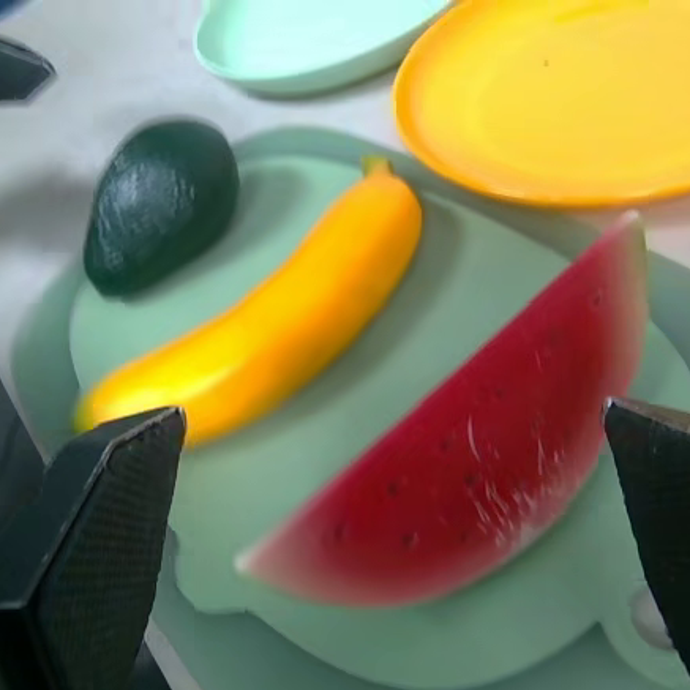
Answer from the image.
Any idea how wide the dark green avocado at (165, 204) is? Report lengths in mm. approximately 57 mm
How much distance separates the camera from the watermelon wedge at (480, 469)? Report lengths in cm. approximately 15.5 cm
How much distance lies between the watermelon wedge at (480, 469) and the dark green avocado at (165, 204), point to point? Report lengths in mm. approximately 190 mm
